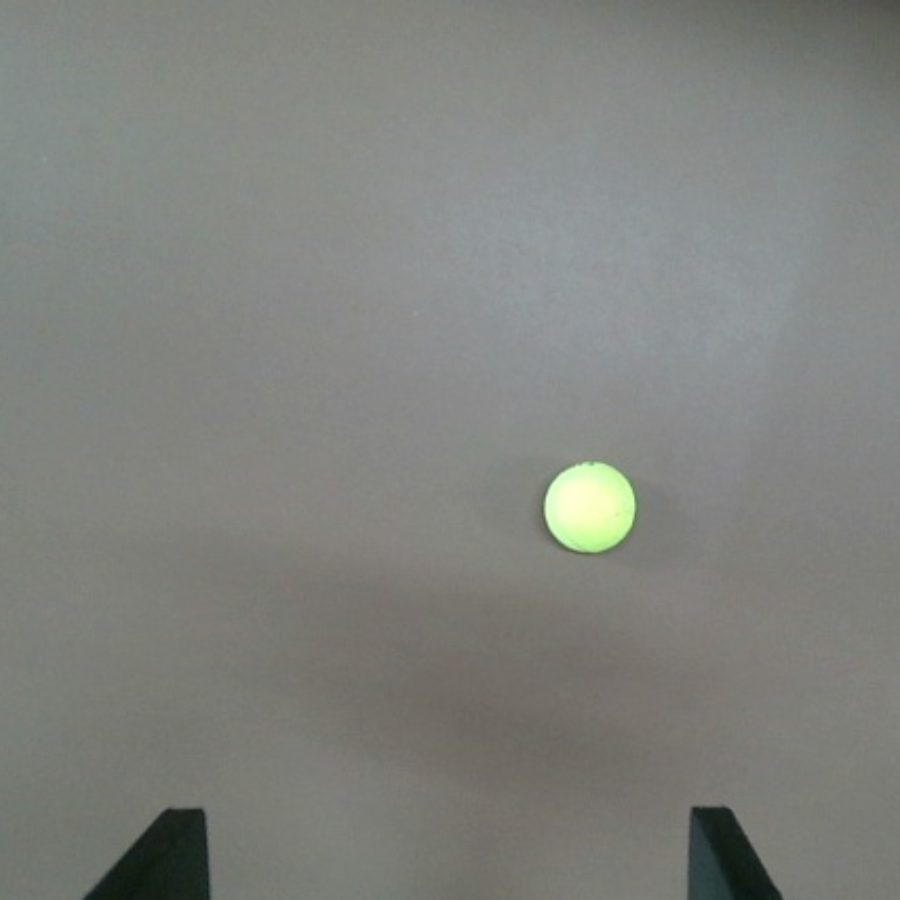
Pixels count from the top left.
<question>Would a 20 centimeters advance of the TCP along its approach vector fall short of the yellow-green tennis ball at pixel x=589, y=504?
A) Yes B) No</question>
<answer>A) Yes</answer>
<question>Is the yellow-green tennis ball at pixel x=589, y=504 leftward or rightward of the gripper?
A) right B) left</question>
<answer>A) right</answer>
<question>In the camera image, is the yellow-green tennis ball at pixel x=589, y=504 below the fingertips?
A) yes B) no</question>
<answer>B) no</answer>
